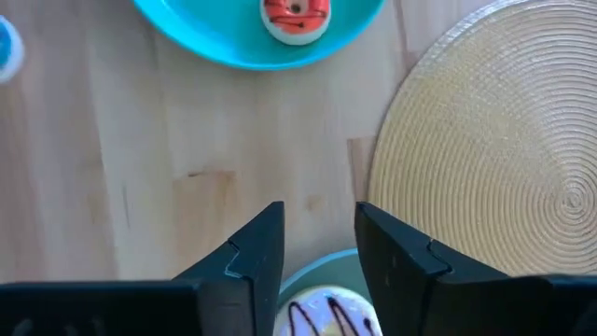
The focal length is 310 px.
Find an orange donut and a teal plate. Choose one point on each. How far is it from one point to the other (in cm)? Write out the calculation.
Orange donut: pixel (295, 18), depth ≈ 20.6 cm
Teal plate: pixel (216, 27), depth ≈ 21.8 cm
Difference across the image ≈ 5.6 cm
Depth difference = 21.8 − 20.6 = 1.2 cm
Straight-line distance = √(difference across the image² + depth difference²) = √(5.6² + 1.2²) = 5.7 cm
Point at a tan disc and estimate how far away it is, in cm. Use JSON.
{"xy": [483, 174], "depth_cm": 25.1}
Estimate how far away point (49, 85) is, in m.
0.20
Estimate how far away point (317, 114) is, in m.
0.23
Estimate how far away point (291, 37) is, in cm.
20.9
